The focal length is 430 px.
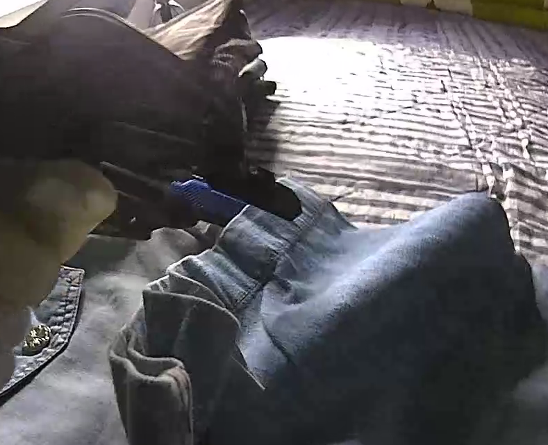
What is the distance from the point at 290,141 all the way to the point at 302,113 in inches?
2.81

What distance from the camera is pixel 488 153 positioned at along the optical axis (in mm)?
390

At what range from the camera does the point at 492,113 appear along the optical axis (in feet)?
1.54

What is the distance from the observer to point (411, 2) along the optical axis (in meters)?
1.19

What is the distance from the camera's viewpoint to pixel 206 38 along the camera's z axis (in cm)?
36.9

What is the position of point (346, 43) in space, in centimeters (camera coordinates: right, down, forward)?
(14.8, -33.1, 74.4)

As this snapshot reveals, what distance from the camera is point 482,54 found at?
0.69 metres

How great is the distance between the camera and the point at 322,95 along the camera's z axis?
0.53 metres

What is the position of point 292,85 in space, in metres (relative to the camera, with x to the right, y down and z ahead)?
(0.032, -0.185, 0.565)

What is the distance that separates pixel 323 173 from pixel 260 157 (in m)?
0.07

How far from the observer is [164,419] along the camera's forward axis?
68 millimetres

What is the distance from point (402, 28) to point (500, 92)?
40.0cm

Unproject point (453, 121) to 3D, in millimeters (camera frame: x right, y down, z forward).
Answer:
(204, -119, 447)

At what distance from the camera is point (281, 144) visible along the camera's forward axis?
422mm

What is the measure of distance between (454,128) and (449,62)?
286 mm

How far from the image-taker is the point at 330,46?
72.7cm
